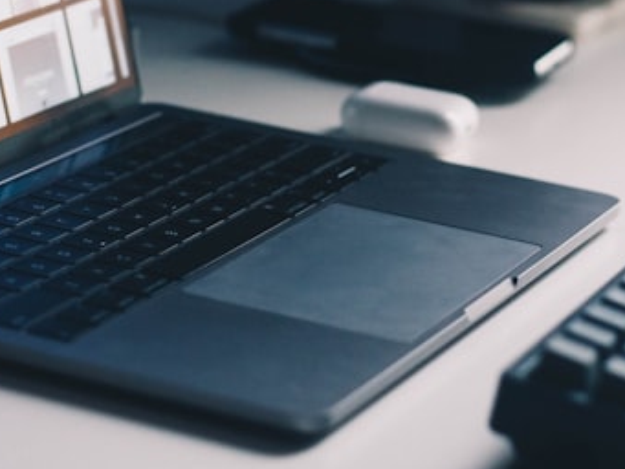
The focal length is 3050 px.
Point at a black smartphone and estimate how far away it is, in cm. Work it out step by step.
Position in the image: (402, 43)
Edge pixels: (226, 21), (559, 65)
Span in the image = sqrt((559 - 226)^2 + (65 - 21)^2) = 336 px
Real span ≈ 13.8 cm
Distance from the camera = focal length * real span / span in the image = 3050 * 13.8 / 336 = 125.3 cm
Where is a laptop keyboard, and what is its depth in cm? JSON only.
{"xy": [105, 226], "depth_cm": 103.2}
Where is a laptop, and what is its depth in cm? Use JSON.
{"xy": [4, 55], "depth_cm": 109.0}
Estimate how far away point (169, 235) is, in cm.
102.6
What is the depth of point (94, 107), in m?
1.13
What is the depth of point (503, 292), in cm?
101.2
